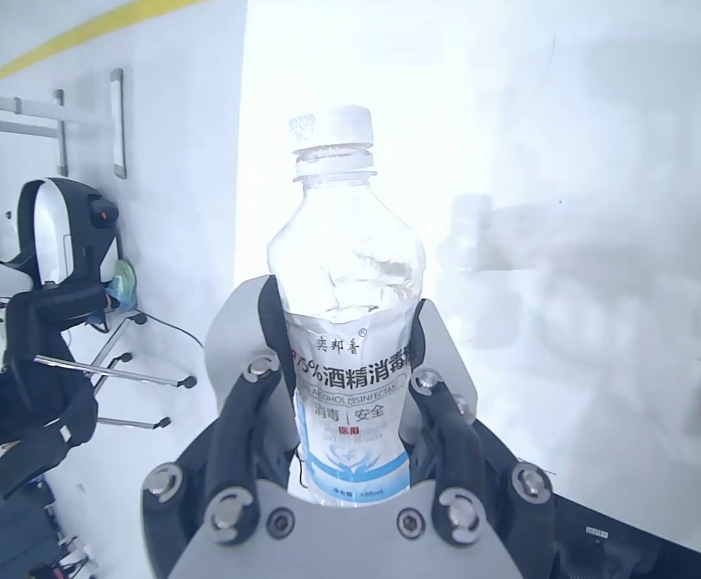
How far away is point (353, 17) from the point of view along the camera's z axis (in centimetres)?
25.8

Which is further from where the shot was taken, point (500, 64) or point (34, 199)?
point (34, 199)

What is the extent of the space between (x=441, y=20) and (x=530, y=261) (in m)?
0.190

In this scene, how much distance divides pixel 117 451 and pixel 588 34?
3029mm

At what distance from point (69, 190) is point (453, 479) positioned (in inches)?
77.36

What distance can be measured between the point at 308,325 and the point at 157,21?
5.678 ft

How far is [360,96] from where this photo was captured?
267 millimetres

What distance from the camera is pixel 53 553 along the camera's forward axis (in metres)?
3.248

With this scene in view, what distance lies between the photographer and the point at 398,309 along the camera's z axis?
109mm

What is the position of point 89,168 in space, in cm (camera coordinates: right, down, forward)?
(-143.2, -66.8, 164.3)

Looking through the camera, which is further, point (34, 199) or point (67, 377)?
point (34, 199)

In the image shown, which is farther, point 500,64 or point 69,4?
point 69,4

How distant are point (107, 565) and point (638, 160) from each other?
5.161 meters

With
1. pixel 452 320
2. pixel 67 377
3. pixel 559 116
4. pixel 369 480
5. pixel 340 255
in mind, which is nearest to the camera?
pixel 340 255

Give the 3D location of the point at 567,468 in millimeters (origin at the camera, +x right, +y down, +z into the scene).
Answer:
(176, 144, 231)

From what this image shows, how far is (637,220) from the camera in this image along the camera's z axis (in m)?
0.192

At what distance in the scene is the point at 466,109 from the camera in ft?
0.757

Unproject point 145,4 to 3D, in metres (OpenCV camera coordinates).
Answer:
(-0.851, -1.186, 1.223)

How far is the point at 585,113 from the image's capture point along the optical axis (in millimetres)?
196

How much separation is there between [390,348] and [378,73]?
246mm

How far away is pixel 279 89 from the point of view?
304 millimetres

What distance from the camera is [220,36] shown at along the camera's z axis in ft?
3.529

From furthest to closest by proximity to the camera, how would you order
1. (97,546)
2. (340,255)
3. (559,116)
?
(97,546) > (559,116) > (340,255)
